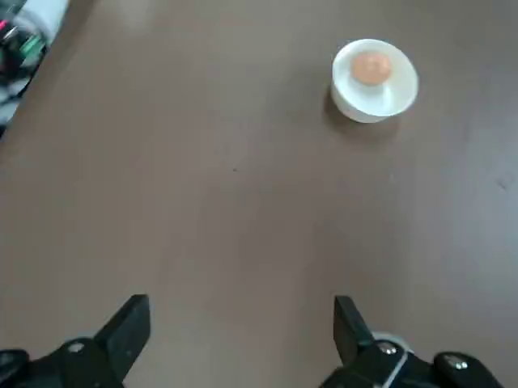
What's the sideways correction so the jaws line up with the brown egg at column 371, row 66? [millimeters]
It's 158 mm right.
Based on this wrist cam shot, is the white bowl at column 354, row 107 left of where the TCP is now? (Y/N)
N.
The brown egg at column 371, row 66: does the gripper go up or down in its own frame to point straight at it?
The gripper should go up.
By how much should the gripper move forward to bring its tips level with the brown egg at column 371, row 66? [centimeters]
Around 31 cm to go.
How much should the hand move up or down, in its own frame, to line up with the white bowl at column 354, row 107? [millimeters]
It's 138 mm up.
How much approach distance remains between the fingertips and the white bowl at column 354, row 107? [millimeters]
Around 280 mm to go.
